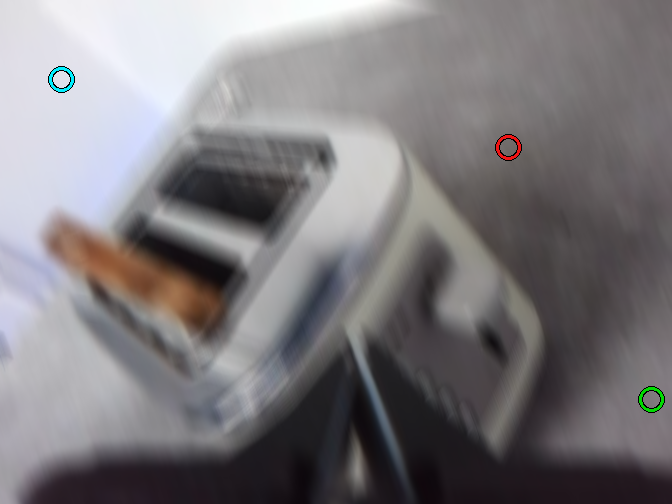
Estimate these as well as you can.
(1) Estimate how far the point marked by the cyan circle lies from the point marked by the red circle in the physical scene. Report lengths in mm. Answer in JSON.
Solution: {"result_mm": 1093}
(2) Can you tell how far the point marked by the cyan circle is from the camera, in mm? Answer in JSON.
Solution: {"result_mm": 1198}
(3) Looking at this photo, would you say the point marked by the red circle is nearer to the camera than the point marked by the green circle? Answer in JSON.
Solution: {"result": false}
